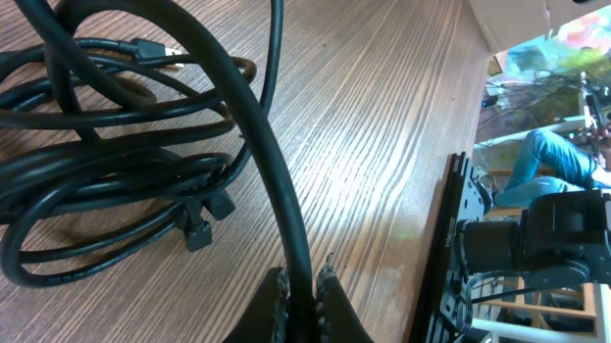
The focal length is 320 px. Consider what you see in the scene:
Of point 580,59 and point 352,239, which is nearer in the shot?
point 352,239

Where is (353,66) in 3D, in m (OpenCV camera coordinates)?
(0.053, -0.116, 0.351)

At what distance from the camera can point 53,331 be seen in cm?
15.2

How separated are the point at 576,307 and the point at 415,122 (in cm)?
216.7

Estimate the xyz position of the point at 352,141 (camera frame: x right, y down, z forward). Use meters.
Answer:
(0.048, -0.031, 0.329)

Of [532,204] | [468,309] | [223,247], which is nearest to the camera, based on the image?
[223,247]

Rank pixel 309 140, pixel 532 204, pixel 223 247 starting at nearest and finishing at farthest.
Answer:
pixel 223 247, pixel 309 140, pixel 532 204

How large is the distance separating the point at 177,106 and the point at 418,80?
39.6 centimetres

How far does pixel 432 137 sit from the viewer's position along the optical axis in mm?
454

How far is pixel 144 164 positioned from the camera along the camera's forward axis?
15.8cm

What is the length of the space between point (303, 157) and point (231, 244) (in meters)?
0.100

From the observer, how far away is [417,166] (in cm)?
41.1

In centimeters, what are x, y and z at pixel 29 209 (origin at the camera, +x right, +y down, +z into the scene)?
(-10.7, 1.5, 12.1)

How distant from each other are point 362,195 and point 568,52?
237.1 centimetres

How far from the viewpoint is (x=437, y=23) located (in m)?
0.530

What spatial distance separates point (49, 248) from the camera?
0.156m

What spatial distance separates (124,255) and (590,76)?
2532 mm

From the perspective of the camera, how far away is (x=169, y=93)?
0.210 meters

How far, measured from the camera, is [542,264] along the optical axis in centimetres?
31.0

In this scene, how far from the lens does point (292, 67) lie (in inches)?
11.39

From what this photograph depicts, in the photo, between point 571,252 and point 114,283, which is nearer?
point 114,283

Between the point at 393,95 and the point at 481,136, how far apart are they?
220.5cm

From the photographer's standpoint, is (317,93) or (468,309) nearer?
(317,93)
